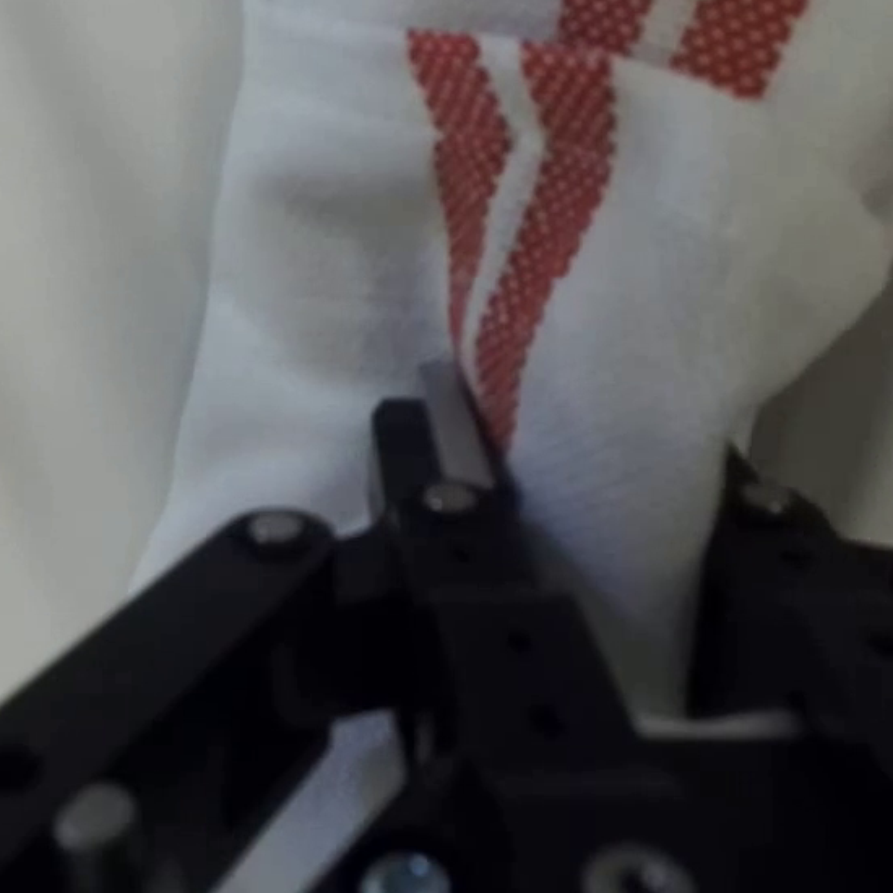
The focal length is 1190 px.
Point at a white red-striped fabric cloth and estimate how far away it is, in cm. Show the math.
Location: (616, 30)
Edge pixels: (238, 108), (832, 337)
Size in pixels = sqrt((832 - 238)^2 + (337 - 108)^2) = 637 px
Physical size: about 8.2 cm
Distance from the camera = focal length * physical size / size in pixels = 1190 * 8.2 / 637 = 15.3 cm
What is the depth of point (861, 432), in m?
0.183
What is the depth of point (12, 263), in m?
0.193
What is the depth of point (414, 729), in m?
0.123
